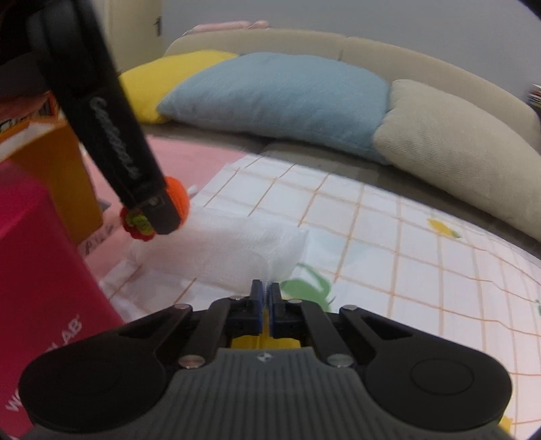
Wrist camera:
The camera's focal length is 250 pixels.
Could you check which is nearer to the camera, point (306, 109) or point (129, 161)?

Point (129, 161) is nearer.

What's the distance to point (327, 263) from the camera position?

About 20.3cm.

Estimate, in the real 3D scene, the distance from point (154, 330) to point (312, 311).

About 5.7cm apart.

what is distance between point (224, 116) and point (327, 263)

Best guess: 31.7cm.

